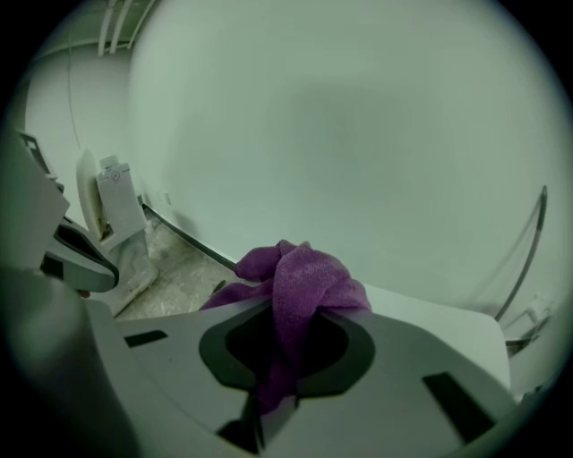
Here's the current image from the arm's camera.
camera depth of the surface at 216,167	45.9 centimetres
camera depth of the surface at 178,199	71.4 centimetres
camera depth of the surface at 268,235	49.1 centimetres
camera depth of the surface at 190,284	65.0 centimetres
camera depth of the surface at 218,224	61.1 centimetres
